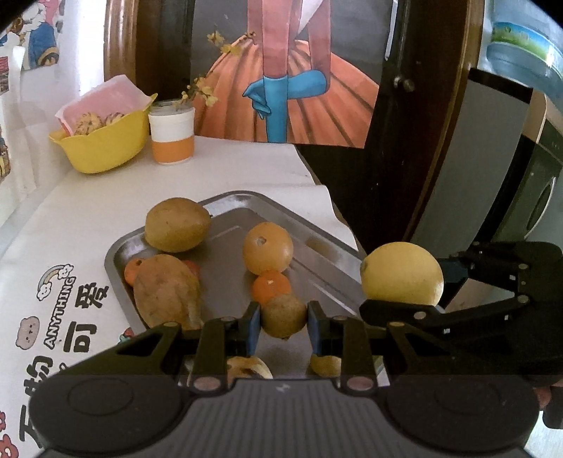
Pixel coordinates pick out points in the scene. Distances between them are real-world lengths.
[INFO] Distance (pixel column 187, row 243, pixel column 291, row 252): 99 millimetres
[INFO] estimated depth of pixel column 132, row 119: 334 millimetres
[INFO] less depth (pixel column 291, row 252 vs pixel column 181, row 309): Pixel column 181, row 309
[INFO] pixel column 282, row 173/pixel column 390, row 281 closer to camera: Pixel column 390, row 281
